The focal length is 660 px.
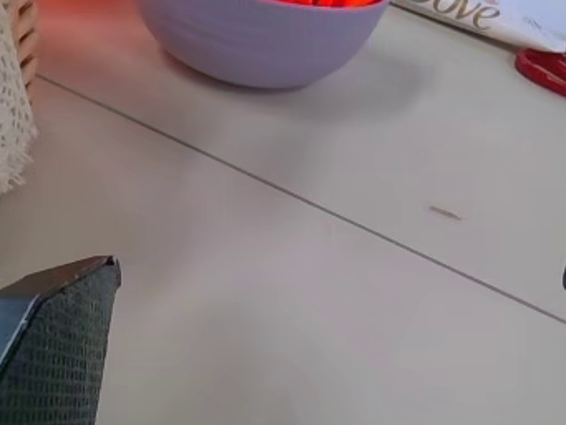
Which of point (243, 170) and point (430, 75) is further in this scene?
point (430, 75)

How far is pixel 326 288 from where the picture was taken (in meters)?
0.23

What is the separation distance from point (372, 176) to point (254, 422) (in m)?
0.15

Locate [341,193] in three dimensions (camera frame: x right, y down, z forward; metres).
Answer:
(0.025, -0.008, 0.281)

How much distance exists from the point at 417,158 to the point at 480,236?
6.1 cm

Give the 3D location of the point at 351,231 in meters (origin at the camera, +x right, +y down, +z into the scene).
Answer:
(0.027, 0.008, 0.260)

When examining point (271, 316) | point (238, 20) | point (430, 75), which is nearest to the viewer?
point (271, 316)

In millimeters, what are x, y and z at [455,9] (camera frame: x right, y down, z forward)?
(132, -155, 511)

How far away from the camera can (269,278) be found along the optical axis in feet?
0.73

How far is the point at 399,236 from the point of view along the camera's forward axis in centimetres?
26.4

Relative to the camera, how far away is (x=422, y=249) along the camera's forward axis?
0.853 ft

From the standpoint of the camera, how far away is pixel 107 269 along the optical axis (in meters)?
0.10

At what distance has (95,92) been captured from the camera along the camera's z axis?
0.30 m

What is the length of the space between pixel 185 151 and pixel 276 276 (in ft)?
0.27

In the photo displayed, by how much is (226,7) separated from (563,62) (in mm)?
301

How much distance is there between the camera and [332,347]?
7.95 inches

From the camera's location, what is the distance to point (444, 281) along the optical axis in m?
0.25

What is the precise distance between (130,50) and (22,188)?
0.457 ft

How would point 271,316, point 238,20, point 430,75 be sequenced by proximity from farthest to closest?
point 430,75
point 238,20
point 271,316

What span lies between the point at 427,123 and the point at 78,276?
0.985 feet

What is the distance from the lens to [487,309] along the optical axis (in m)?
0.24

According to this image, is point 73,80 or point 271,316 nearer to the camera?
point 271,316
